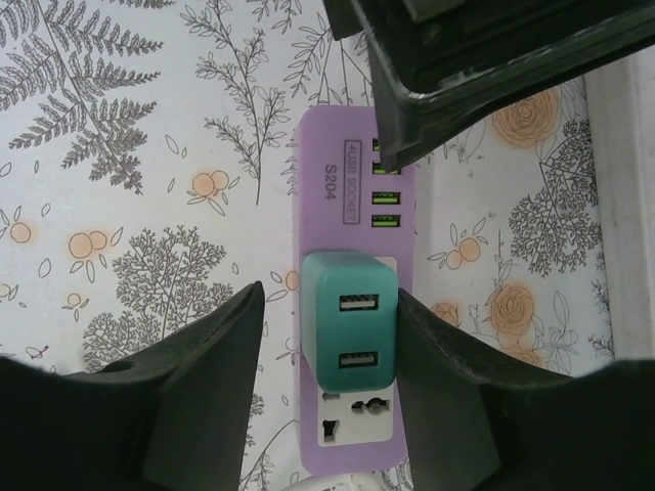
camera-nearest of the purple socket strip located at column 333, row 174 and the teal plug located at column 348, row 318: the teal plug
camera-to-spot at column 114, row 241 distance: 17.9 centimetres
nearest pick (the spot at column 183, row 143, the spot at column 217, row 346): the spot at column 217, row 346
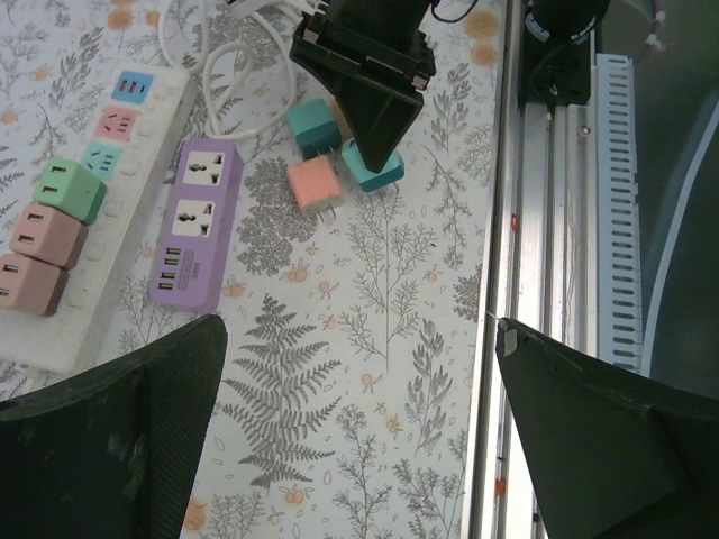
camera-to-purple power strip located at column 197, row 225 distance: 38.4 centimetres
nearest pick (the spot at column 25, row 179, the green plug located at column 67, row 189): the green plug located at column 67, row 189
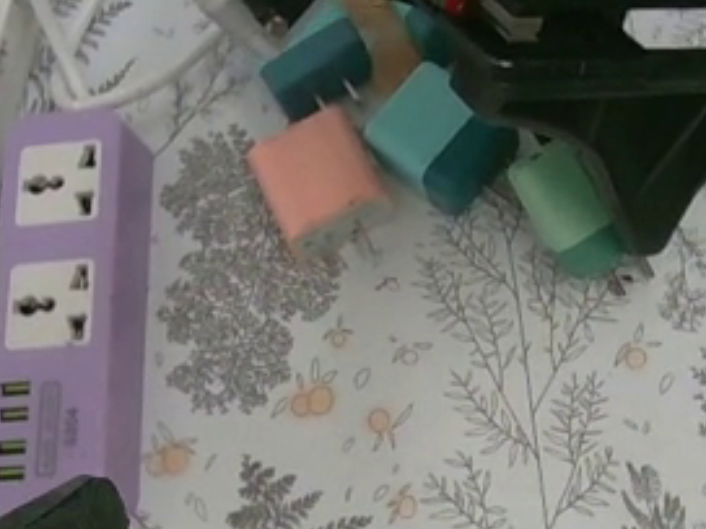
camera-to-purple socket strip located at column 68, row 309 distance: 38.5 centimetres
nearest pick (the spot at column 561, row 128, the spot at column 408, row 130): the spot at column 561, row 128
